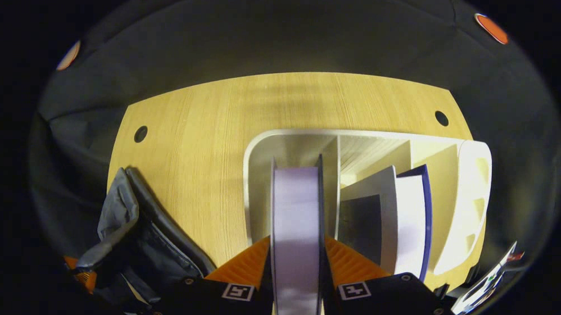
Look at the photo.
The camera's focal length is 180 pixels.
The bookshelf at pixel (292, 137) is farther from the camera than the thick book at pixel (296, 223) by 4.4 cm.
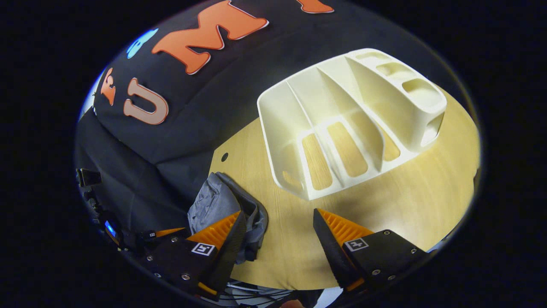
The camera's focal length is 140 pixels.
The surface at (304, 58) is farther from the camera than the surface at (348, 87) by 12.3 cm.
